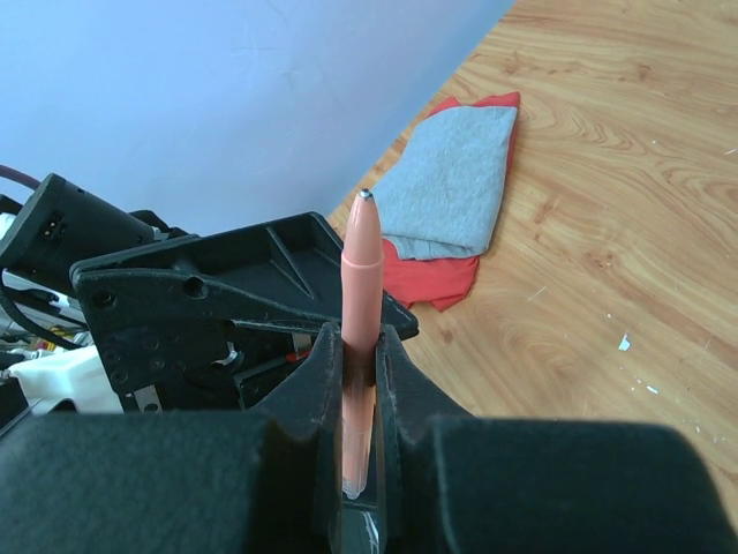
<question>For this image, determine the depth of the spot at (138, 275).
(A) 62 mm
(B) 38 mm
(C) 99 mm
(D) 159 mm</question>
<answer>(D) 159 mm</answer>
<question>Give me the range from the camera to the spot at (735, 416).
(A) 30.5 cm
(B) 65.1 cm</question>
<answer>(A) 30.5 cm</answer>
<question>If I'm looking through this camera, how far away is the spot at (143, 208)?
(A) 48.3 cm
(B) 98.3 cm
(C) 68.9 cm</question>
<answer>(C) 68.9 cm</answer>
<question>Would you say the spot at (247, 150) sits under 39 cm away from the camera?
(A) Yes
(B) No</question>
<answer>(B) No</answer>
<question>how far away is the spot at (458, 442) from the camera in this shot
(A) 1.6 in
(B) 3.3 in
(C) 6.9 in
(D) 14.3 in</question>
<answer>(A) 1.6 in</answer>
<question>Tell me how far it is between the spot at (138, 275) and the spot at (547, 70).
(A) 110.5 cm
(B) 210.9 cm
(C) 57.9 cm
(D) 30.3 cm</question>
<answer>(C) 57.9 cm</answer>
